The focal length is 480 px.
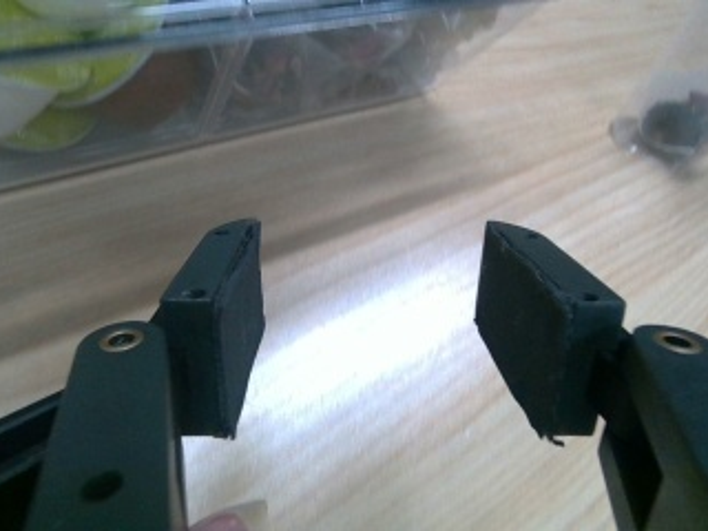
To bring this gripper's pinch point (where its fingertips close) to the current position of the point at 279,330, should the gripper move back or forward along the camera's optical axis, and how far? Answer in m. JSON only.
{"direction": "forward", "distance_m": 0.054}

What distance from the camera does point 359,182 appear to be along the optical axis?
210mm

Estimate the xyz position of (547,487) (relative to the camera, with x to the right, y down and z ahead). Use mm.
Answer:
(61, 70, 152)

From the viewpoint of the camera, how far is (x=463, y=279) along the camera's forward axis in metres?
0.19

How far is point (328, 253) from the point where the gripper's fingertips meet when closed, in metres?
0.08

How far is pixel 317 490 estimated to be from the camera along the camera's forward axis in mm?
137

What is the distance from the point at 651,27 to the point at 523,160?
23.1cm

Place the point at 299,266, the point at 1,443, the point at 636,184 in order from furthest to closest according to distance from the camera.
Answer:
the point at 636,184
the point at 299,266
the point at 1,443

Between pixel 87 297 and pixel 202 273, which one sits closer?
pixel 202 273

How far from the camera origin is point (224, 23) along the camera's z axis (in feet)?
0.40

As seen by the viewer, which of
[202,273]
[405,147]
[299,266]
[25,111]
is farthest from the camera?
[405,147]

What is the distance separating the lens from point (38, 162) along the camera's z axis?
0.538 feet

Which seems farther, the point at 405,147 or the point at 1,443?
the point at 405,147

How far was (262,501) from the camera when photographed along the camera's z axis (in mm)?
132

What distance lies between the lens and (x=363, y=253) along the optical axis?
7.41 inches

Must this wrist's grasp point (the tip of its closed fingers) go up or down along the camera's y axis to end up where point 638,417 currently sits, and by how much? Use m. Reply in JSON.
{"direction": "down", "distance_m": 0.026}

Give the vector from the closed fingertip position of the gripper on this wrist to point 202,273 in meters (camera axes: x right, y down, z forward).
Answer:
(-0.029, 0.006, -0.023)

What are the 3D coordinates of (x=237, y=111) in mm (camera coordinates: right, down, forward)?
(-45, -60, 186)

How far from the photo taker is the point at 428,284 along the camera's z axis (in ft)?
0.61

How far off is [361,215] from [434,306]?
48mm

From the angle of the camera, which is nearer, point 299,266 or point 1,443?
point 1,443

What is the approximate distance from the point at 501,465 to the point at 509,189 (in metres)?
0.13

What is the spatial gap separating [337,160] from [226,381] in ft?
0.49

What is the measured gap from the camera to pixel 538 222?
219 millimetres

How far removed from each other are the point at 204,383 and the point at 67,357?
0.09m

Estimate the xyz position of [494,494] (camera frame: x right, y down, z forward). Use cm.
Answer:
(4.3, 7.0, 14.7)

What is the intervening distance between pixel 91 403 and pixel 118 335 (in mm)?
17
